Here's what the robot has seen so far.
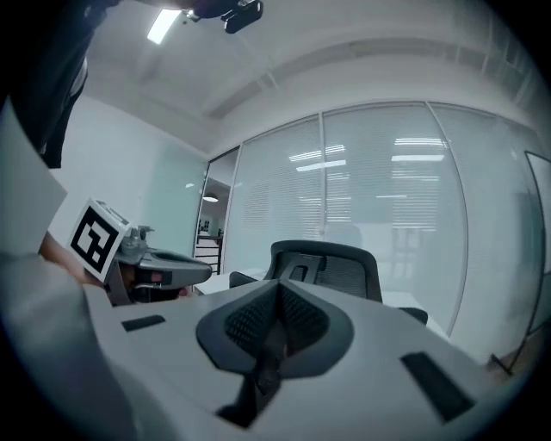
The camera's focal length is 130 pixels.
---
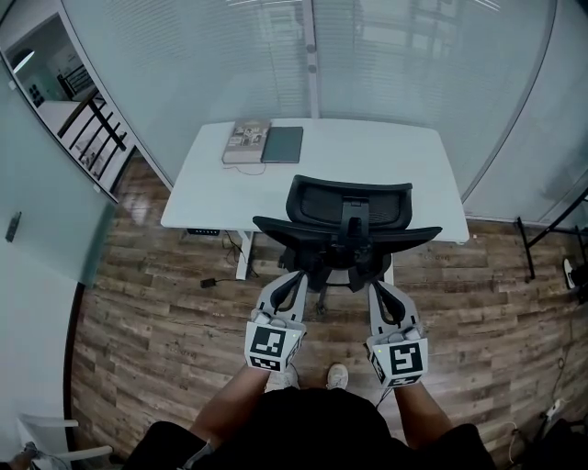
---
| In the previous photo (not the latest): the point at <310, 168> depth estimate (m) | 1.020 |
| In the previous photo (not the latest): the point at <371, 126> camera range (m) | 0.778 |
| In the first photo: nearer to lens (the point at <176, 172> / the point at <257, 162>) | point at <257, 162> |
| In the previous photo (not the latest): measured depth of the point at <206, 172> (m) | 1.975 |
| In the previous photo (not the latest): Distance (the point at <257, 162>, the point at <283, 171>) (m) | 0.388 |
